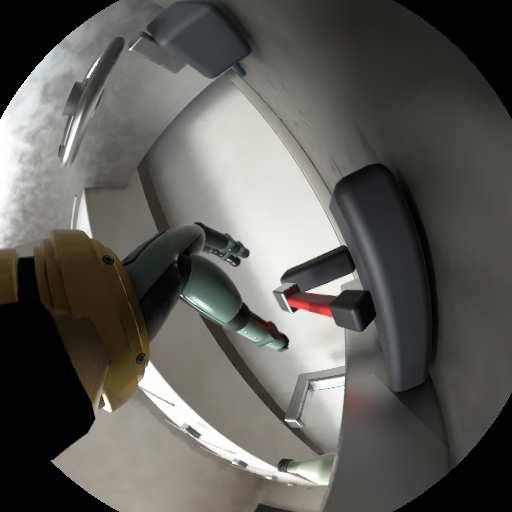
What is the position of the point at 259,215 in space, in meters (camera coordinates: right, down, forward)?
(0.013, -0.153, 0.649)

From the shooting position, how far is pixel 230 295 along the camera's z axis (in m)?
0.083

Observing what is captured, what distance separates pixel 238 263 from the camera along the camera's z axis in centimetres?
18.6

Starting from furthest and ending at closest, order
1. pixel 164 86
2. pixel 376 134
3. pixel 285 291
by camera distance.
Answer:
pixel 164 86, pixel 285 291, pixel 376 134

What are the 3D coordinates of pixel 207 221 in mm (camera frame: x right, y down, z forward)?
(-216, -153, 748)

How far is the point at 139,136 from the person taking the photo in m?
0.441

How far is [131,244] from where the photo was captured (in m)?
0.603

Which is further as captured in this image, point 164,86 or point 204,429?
point 204,429

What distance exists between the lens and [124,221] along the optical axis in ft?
1.975

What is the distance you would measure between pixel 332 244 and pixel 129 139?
2.759 feet

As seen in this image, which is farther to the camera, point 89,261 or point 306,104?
point 306,104

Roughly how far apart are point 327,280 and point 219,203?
618mm

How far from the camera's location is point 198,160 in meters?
0.694

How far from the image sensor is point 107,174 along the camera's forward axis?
0.494m

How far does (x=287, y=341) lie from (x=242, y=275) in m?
0.633

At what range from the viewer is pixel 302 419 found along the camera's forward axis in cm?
38.8

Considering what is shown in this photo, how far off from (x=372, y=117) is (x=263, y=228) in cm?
61.3

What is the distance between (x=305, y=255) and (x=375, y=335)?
1.586 ft

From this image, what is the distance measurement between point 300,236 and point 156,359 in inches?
27.67

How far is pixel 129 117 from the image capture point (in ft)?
1.094

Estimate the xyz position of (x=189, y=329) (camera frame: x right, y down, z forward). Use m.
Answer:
(-0.291, 0.322, 0.683)

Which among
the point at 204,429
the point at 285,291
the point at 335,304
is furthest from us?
the point at 204,429

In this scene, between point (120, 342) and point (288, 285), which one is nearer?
point (120, 342)
